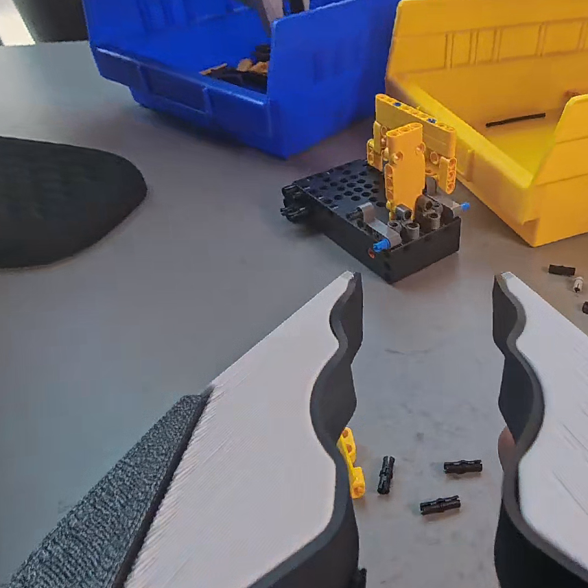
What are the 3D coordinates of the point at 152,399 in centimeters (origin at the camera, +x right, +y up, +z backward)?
(-6.2, -5.1, -28.1)

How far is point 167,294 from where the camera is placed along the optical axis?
0.34 meters

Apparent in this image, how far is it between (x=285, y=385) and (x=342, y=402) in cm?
1.3

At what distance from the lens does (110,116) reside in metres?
0.56

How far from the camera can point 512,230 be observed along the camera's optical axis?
35.7cm

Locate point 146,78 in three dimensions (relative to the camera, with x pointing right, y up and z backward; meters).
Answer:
(-0.110, 0.172, -0.508)

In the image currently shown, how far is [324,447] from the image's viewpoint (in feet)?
0.28

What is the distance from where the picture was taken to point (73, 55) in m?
0.70

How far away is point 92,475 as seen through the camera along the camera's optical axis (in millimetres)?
253

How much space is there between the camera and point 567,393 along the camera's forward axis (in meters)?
0.09

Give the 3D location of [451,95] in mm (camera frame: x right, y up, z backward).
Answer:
(138, 170, -469)

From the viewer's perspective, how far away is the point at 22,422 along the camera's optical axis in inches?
11.06

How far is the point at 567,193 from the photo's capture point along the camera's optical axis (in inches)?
12.27
